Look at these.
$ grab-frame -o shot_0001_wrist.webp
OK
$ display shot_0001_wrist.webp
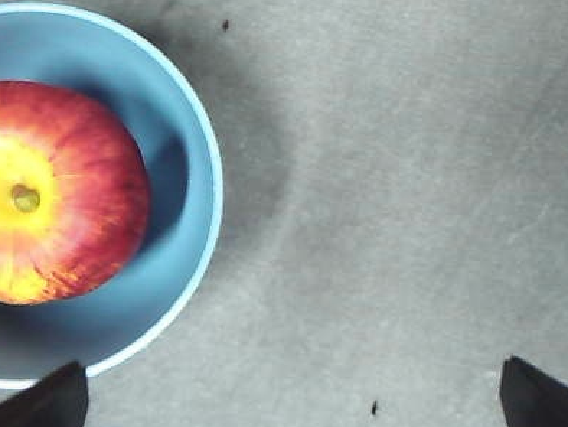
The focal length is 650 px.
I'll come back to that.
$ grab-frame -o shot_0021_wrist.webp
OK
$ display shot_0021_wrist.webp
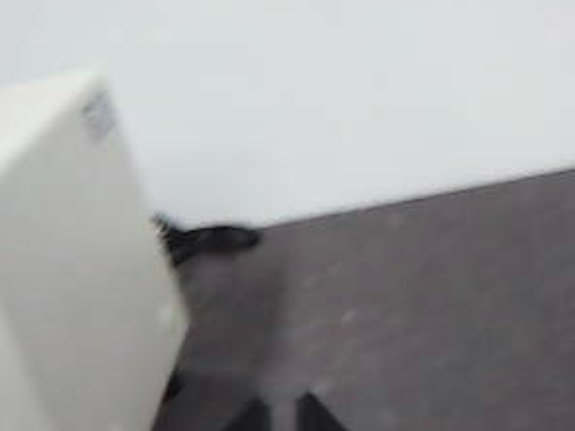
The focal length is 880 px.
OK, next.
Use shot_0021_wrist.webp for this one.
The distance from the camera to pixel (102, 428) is 40.3 cm.
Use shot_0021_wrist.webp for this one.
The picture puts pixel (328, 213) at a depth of 76.6 cm.
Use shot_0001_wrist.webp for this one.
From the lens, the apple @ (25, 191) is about 19.6 cm away.
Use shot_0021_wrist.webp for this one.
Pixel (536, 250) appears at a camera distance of 61.7 cm.
